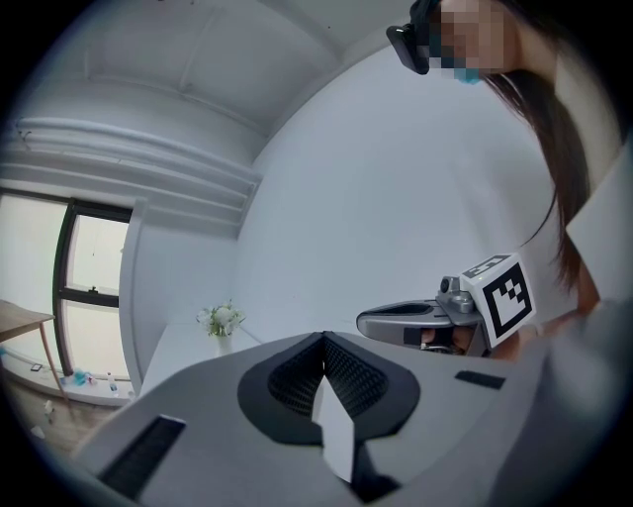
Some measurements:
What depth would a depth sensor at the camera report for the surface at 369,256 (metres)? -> 0.444 metres
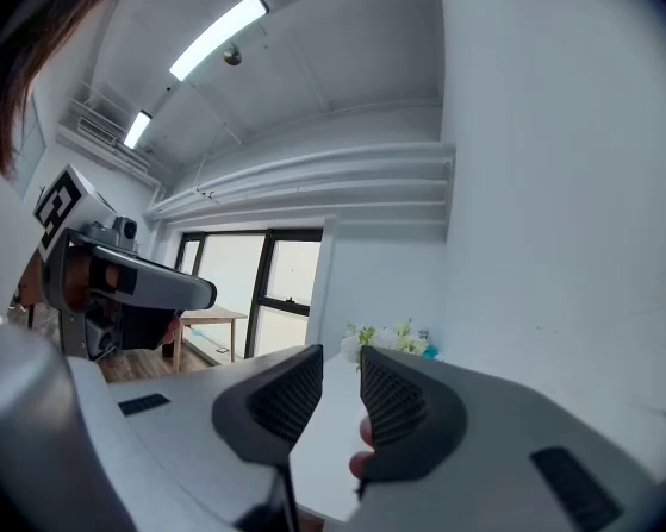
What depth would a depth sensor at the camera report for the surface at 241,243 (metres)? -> 2.097 metres
